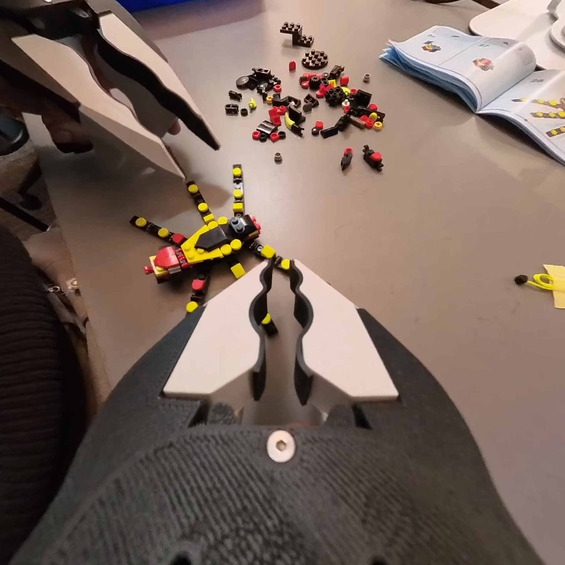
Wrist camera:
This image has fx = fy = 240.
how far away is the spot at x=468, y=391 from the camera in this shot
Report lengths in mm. 152
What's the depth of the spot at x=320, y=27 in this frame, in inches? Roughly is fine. 12
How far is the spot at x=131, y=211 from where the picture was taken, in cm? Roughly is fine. 21
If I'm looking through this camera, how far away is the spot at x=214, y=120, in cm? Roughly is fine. 26
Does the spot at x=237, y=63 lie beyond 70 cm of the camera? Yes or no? No.
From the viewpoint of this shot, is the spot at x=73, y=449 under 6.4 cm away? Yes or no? No.
